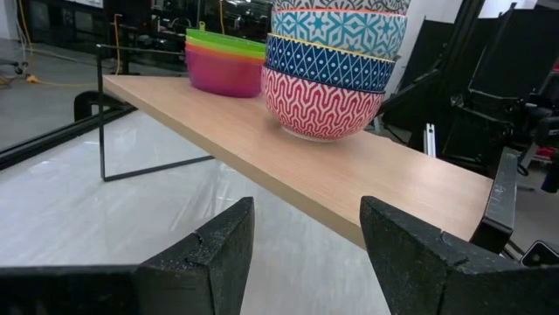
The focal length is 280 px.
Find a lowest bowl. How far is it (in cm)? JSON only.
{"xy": [323, 112], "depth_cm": 22.6}
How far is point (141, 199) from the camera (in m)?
0.37
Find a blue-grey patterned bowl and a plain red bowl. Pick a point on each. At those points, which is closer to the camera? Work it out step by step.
Blue-grey patterned bowl: at (338, 68), depth ≈ 21.0 cm
Plain red bowl: at (224, 75), depth ≈ 33.5 cm
Comparison: 21.0 < 33.5
Closer: blue-grey patterned bowl
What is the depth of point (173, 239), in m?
0.32
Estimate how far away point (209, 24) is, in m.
4.04
